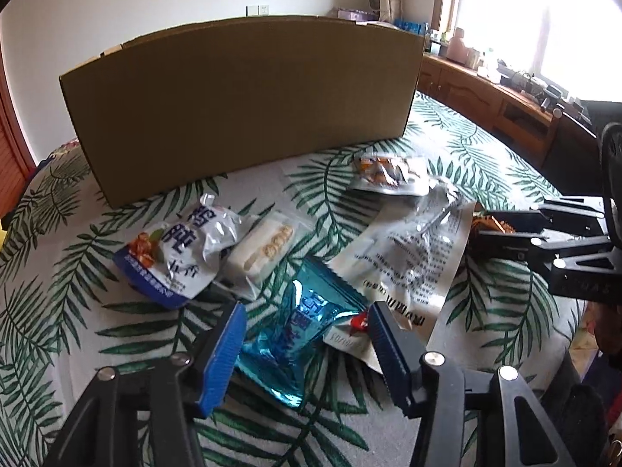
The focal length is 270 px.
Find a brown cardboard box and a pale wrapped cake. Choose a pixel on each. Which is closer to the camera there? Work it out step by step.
Brown cardboard box: at (242, 107), depth ≈ 17.3 cm
Pale wrapped cake: at (263, 250), depth ≈ 14.4 cm
Depths: 14.4 < 17.3
Answer: pale wrapped cake
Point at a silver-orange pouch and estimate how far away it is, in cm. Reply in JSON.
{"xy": [389, 172], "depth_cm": 19.6}
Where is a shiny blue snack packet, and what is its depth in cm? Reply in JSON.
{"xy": [298, 332], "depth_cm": 10.8}
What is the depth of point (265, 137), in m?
0.204
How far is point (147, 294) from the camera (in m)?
0.118
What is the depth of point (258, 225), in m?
0.156
